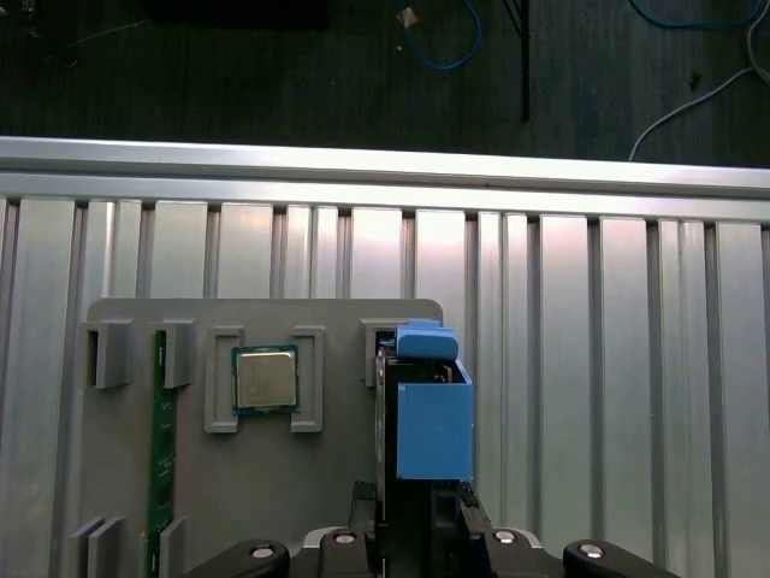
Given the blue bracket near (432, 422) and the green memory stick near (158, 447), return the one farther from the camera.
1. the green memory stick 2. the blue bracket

1. the green memory stick

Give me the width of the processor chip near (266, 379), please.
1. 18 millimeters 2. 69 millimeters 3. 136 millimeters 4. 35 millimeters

4. 35 millimeters

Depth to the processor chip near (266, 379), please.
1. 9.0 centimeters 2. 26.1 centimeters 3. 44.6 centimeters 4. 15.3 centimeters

2. 26.1 centimeters

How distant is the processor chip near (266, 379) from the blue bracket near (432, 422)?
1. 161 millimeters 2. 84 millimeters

1. 161 millimeters

